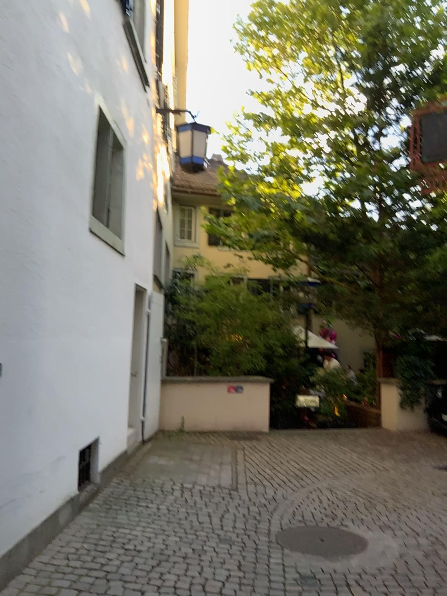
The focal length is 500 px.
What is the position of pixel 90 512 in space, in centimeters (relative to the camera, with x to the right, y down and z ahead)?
(-107, 179, 403)

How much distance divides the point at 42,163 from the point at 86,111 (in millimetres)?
1082

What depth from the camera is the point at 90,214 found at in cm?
420

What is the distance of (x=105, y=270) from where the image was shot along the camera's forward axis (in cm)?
465

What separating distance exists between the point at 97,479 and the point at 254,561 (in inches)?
63.2

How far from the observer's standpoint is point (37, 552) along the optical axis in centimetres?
321

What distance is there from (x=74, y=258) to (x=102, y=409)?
5.19 feet

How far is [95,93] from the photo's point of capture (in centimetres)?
420

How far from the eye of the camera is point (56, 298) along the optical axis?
11.1 feet

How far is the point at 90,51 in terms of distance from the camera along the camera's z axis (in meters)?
4.00

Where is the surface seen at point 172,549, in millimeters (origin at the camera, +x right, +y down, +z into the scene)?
(-366, 1877, 3623)

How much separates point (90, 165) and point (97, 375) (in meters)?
1.82

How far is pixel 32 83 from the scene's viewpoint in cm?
287

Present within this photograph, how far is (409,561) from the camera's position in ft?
12.1

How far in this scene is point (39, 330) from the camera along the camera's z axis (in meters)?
3.11

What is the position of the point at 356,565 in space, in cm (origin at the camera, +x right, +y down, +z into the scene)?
(97, 198, 360)

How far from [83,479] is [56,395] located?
1053 millimetres
